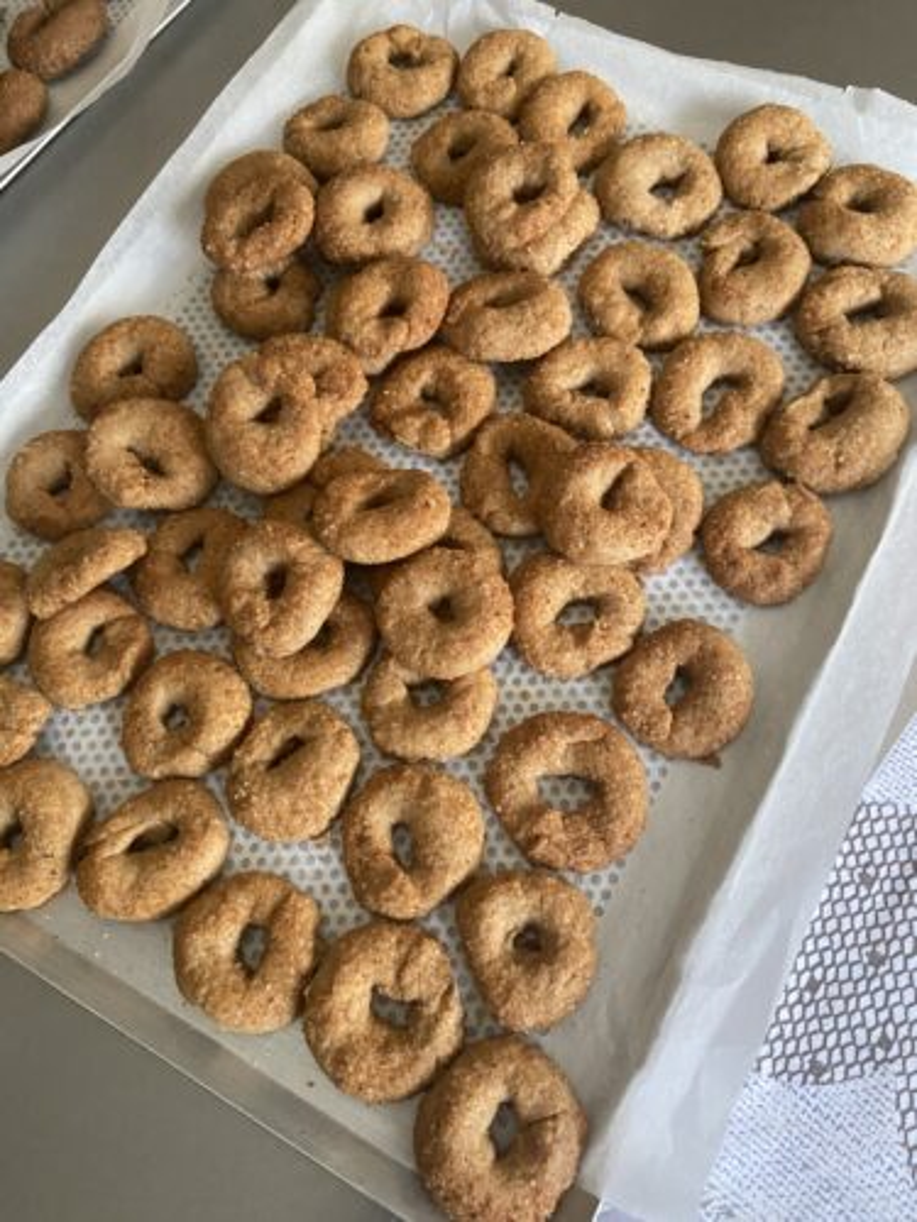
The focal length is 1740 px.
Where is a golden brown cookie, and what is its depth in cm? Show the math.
Location: (363, 1020)
Endpoints: (372, 1101), (392, 922)
Size in the image = sqrt((392 - 372)^2 + (1101 - 922)^2) = 180 px
True size ≈ 5.8 cm
Depth = focal length * true size / size in the image = 1740 * 5.8 / 180 = 56.1 cm
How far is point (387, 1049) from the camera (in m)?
0.557
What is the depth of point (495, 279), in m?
0.678
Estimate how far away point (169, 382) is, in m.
0.683
